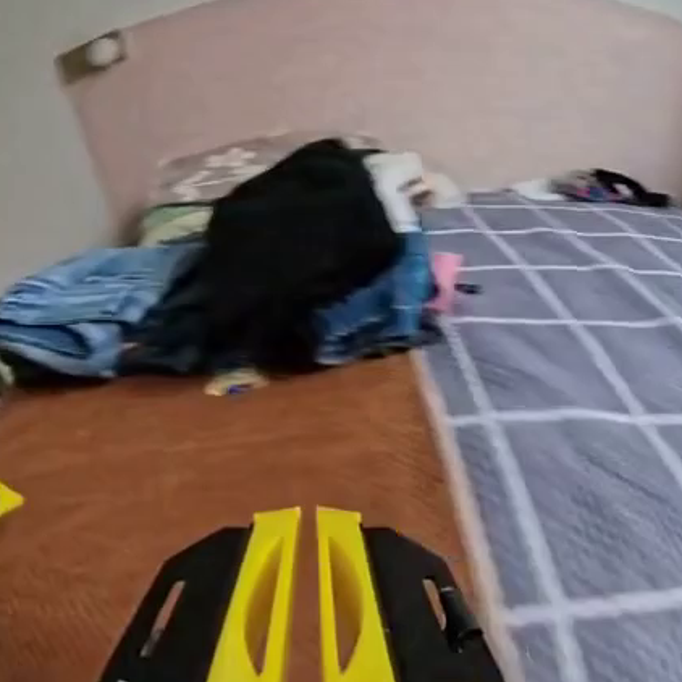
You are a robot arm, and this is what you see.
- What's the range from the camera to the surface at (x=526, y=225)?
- Around 95.2 centimeters
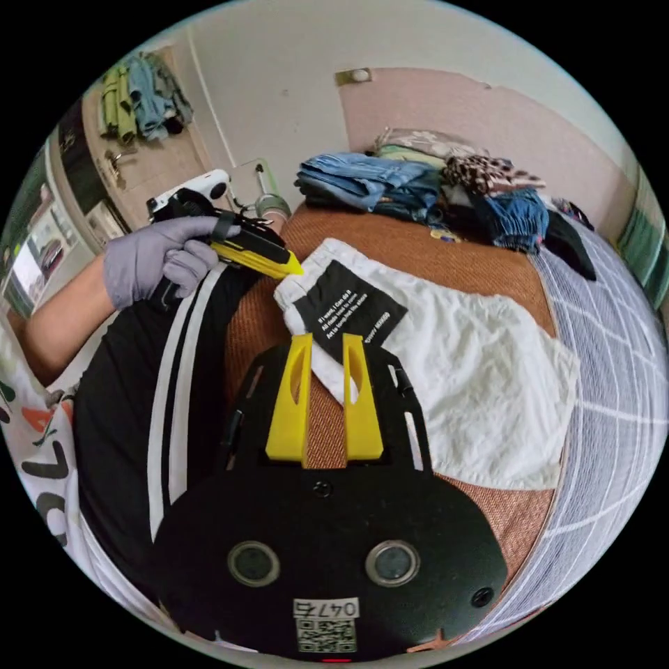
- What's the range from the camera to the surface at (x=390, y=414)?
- Around 7.2 centimeters
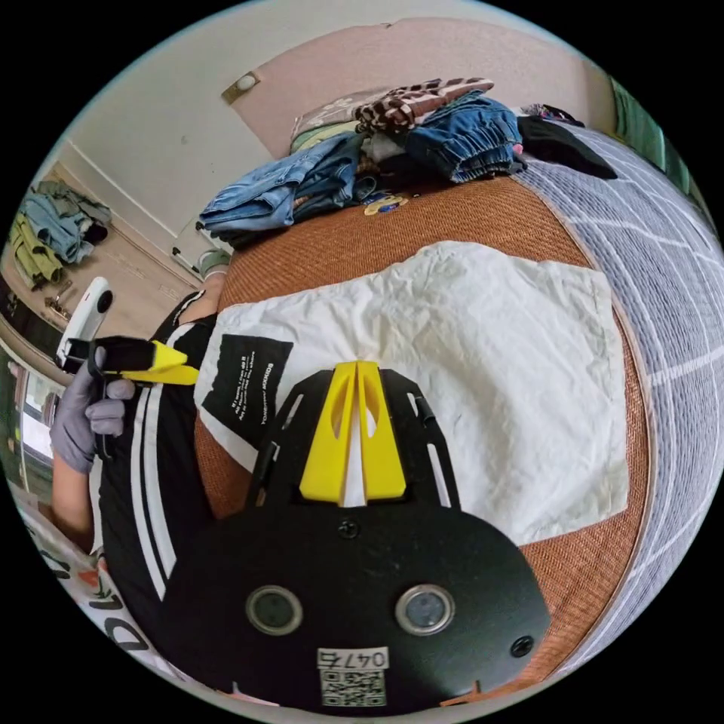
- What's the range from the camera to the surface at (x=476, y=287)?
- Around 15.7 centimeters
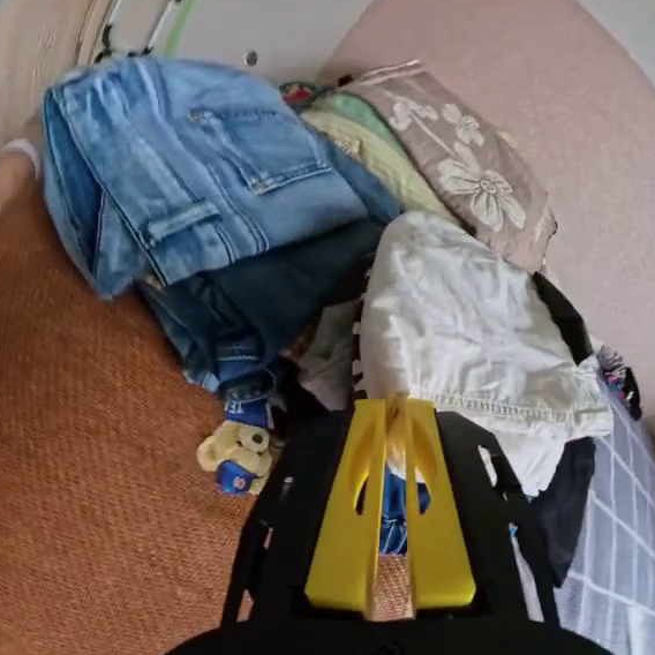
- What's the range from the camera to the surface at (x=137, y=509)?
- Around 21.0 centimeters
